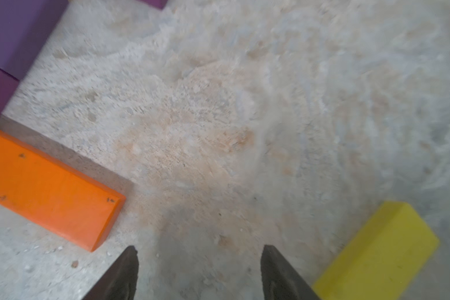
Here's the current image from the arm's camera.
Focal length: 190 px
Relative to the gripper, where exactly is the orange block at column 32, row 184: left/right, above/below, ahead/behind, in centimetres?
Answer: left 9.2 centimeters; up 2.1 centimeters; forward 2.3 centimeters
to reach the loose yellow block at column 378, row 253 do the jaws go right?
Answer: yes
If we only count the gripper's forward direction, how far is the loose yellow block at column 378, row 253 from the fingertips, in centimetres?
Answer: 1.5 centimeters
